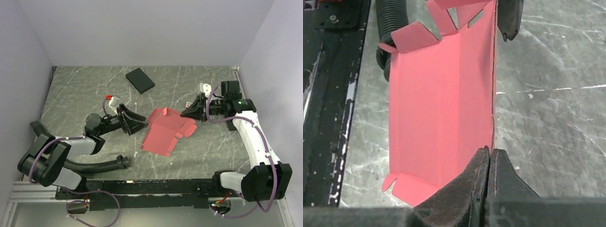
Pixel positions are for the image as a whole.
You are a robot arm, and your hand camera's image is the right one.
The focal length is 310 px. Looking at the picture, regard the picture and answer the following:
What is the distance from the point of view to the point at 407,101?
0.291 m

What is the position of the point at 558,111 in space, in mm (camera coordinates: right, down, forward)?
(149, -4, 428)

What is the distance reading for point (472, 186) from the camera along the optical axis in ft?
0.314

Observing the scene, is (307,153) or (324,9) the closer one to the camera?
(307,153)

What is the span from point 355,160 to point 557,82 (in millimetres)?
303

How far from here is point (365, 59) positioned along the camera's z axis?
0.515m

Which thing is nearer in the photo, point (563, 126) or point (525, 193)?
point (525, 193)

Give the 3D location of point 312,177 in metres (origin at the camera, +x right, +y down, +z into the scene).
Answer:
(-0.178, 0.082, 0.429)

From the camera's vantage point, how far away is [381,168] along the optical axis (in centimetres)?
42.3

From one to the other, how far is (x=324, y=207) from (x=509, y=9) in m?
0.321

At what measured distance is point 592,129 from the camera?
0.408 m

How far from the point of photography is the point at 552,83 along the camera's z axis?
0.452m

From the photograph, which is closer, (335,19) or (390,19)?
(390,19)

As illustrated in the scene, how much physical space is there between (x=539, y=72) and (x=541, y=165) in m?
0.148

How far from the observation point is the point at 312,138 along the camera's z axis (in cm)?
45.7

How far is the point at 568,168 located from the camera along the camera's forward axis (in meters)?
0.387

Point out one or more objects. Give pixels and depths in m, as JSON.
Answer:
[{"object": "sheet", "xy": [442, 102], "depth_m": 0.247}]

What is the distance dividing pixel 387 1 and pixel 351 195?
293mm
